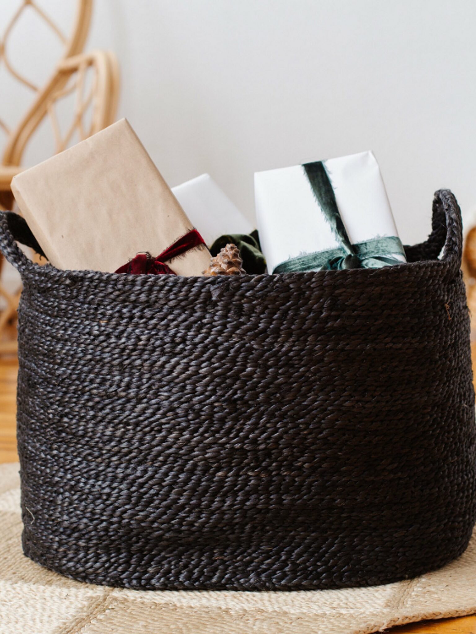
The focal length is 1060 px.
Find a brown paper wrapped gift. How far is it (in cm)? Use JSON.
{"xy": [103, 205], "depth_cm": 99.2}
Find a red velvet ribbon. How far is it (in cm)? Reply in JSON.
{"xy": [160, 260], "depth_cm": 99.6}
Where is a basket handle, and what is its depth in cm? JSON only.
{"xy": [442, 234], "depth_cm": 107.6}
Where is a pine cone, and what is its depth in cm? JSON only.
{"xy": [226, 262], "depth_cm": 96.5}
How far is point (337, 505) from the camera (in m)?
0.898
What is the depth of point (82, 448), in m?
0.926
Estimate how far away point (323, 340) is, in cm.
88.5
